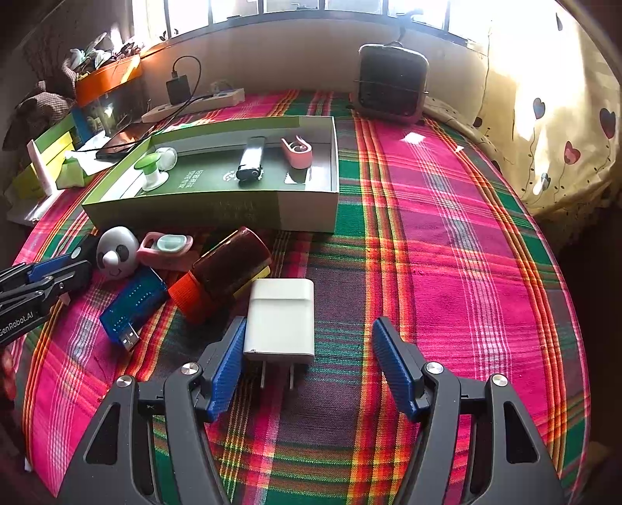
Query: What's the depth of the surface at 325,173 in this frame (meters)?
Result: 0.215 meters
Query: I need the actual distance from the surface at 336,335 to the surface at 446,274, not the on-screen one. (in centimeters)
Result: 8.8 centimeters
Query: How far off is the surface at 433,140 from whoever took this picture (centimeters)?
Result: 29.6 centimeters
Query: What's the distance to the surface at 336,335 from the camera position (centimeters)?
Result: 12.3 centimeters
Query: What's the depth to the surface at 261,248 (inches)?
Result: 4.9 inches
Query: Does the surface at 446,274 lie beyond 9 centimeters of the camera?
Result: yep
